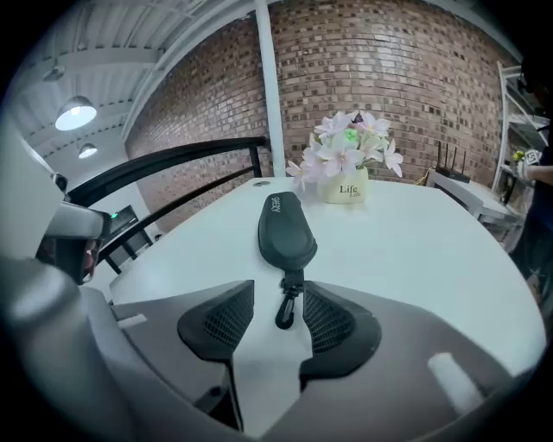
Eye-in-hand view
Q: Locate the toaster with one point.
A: There isn't a toaster in this view.
Q: Where in the image can you see a small black clip?
A: 284,310
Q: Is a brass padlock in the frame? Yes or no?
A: No
Q: What's the depth to the white pot at 349,189? Answer in a sentence.
A: The white pot at 349,189 lies at roughly 25.1 cm from the camera.
Q: Estimate the extra distance from the camera to the spot at 228,103 compared with the spot at 252,329. Answer in a sentence.
A: The depth of the spot at 228,103 exceeds that of the spot at 252,329 by 86.6 cm.
